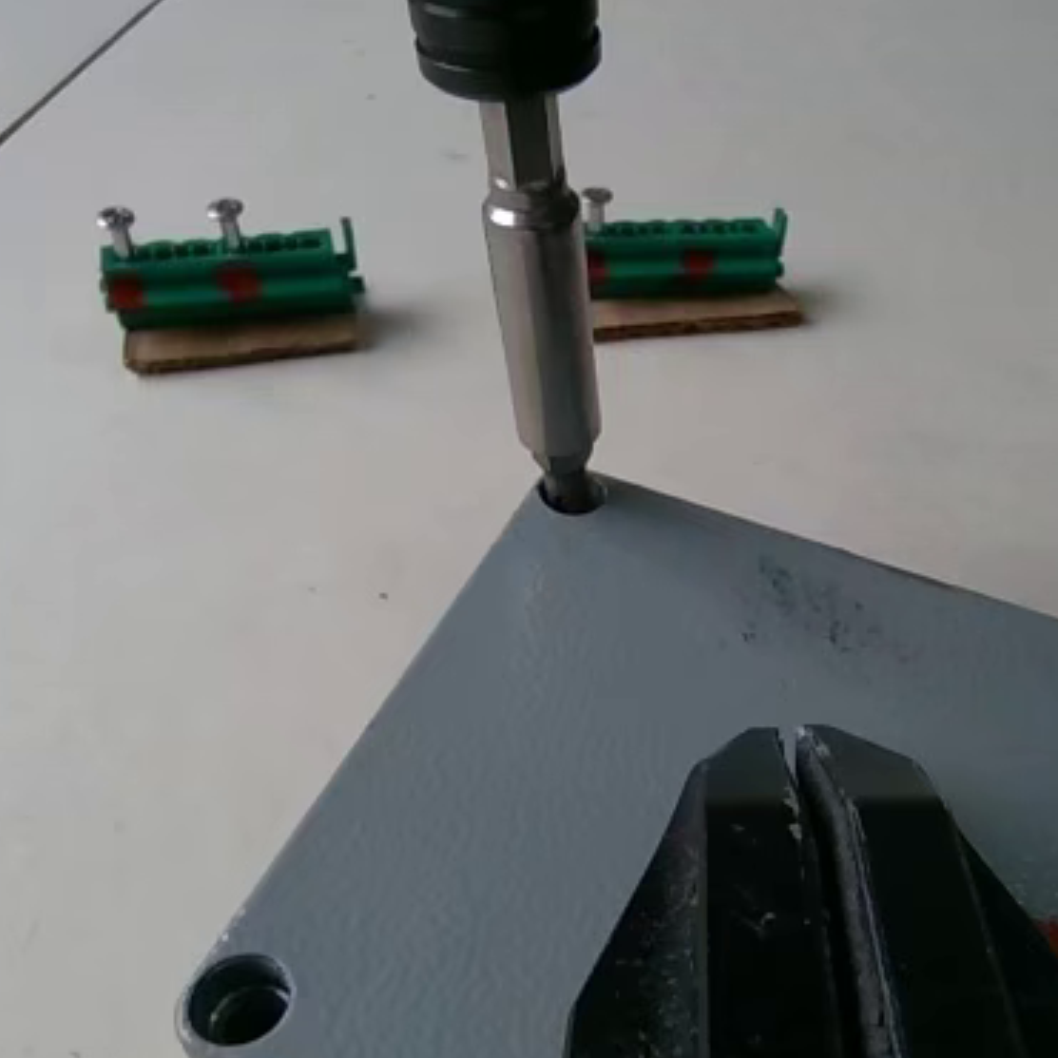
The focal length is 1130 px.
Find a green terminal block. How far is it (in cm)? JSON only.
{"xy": [680, 258], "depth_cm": 23.8}
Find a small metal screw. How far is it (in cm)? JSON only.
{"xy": [118, 221], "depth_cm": 20.5}
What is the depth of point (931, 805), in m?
0.084
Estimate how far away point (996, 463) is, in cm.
22.6
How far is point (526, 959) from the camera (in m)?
0.095
